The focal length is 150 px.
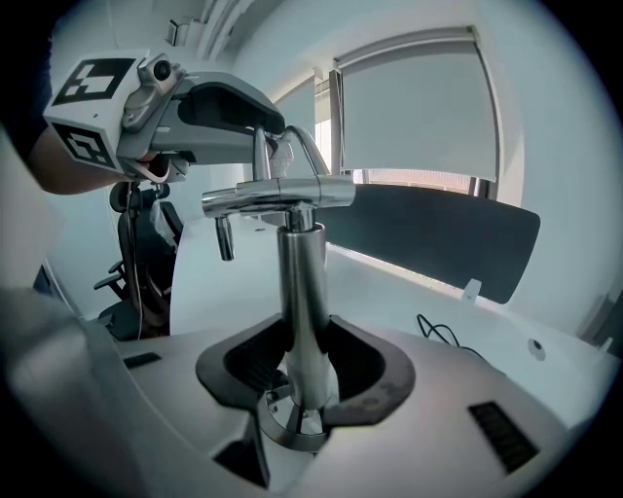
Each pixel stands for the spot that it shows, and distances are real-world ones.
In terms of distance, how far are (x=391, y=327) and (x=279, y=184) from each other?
1.050 ft

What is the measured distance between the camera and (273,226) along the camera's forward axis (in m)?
0.990

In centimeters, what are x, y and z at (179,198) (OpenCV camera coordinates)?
(-146.1, -53.6, 127.1)

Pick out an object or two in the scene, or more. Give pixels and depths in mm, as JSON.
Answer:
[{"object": "upright chrome lamp post", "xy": [299, 283], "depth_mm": 73}, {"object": "horizontal chrome joint", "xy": [283, 198], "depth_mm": 61}]

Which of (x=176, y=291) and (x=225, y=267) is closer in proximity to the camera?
(x=176, y=291)

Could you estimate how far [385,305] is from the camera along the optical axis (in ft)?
1.011

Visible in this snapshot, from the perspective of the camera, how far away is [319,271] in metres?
0.074

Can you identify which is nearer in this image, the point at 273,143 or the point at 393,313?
the point at 273,143

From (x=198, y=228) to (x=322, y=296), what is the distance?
1.343m

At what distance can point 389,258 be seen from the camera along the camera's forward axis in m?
0.436

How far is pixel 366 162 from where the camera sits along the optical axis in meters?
0.638

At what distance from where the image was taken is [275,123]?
110 millimetres

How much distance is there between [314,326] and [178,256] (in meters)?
0.778

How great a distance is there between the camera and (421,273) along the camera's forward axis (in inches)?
14.53

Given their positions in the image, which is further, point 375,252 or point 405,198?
point 375,252

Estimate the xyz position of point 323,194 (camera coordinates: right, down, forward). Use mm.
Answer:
(6, -24, 63)

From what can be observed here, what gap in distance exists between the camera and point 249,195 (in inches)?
2.27

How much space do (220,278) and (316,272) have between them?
0.447m
